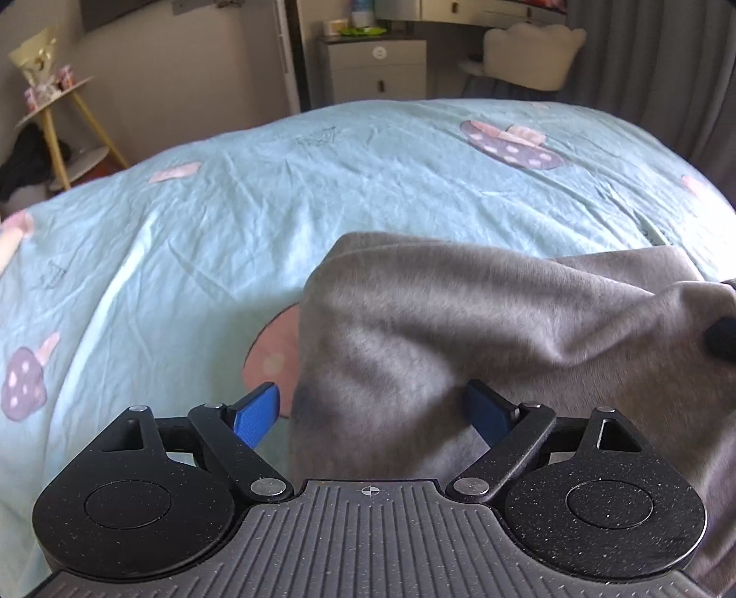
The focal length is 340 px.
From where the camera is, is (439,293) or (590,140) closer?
(439,293)

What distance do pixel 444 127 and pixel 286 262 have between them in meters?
0.291

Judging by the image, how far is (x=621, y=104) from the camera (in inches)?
38.01

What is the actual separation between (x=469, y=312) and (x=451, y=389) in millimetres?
35

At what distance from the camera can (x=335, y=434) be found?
0.134 meters

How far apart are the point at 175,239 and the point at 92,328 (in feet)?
0.376

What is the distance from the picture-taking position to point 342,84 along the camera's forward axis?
1.123 metres

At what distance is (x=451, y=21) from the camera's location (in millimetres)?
983

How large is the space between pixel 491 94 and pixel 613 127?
0.993 metres

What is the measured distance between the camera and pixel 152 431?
7.4 cm

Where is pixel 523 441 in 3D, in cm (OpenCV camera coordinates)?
(3.8, 3.4, 7.5)

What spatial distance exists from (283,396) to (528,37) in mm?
1377

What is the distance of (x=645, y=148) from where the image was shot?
1.329ft

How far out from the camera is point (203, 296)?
237mm

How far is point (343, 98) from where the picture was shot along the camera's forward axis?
3.827 feet

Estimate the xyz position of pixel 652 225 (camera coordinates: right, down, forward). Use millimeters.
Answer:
(309, -88, 277)

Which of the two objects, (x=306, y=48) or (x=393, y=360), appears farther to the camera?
(x=306, y=48)

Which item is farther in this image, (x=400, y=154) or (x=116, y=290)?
(x=400, y=154)

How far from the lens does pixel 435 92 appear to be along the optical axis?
1321mm

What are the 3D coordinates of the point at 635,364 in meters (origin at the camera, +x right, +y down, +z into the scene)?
(0.124, 0.028, 0.125)

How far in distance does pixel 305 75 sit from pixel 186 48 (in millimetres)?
645

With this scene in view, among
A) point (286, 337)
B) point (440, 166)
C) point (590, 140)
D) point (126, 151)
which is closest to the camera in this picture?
point (286, 337)

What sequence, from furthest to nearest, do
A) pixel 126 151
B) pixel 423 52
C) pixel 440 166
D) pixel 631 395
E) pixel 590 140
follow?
pixel 126 151 → pixel 423 52 → pixel 590 140 → pixel 440 166 → pixel 631 395
